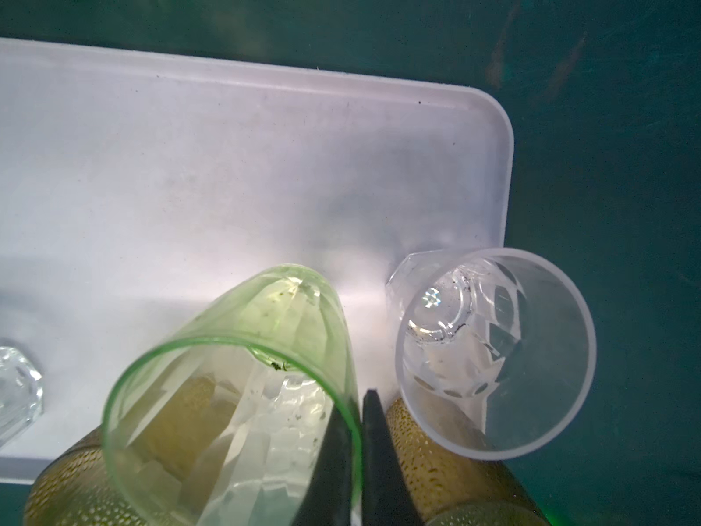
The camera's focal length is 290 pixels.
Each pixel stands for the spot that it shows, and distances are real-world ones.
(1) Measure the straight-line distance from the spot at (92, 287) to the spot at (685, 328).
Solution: 42.5 cm.
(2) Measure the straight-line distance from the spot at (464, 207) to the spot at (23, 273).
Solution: 30.2 cm.
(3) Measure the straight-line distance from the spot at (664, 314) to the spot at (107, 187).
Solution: 40.3 cm.
